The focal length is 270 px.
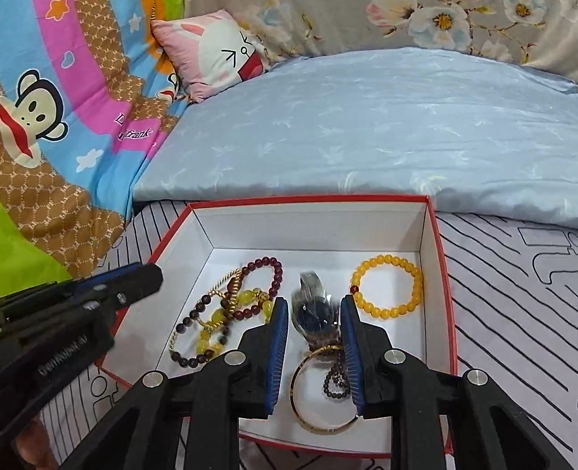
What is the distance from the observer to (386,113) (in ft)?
1.320

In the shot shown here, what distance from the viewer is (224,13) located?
78.3 cm

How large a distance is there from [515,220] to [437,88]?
41.1cm

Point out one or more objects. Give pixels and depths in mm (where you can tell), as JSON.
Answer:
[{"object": "red-rimmed white box", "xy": [309, 200], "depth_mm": 230}, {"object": "gold bangle", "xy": [292, 385]}, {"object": "dark red bead bracelet", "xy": [268, 261]}, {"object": "yellow bead bracelet", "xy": [384, 260]}, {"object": "silver watch", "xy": [313, 317]}]

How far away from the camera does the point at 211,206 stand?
0.262 meters

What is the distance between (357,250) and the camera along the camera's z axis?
0.253 meters

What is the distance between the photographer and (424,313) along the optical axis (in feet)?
0.622

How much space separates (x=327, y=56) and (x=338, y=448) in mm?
1044

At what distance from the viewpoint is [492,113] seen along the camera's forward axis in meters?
0.361

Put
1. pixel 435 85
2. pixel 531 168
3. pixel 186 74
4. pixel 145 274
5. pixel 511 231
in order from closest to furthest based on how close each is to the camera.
pixel 145 274 < pixel 511 231 < pixel 531 168 < pixel 435 85 < pixel 186 74

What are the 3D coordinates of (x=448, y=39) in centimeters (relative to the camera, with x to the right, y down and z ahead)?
(52.6, -68.2, 64.3)

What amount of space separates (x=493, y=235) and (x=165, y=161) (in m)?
0.510

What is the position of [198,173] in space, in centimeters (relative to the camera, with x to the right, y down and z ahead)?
(-13.3, -8.9, 37.8)

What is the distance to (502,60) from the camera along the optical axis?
1.944 ft

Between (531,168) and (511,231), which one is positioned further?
(531,168)

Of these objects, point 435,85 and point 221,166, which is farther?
point 435,85

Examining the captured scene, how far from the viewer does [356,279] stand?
22.7 centimetres

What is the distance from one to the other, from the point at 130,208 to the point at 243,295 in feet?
1.037
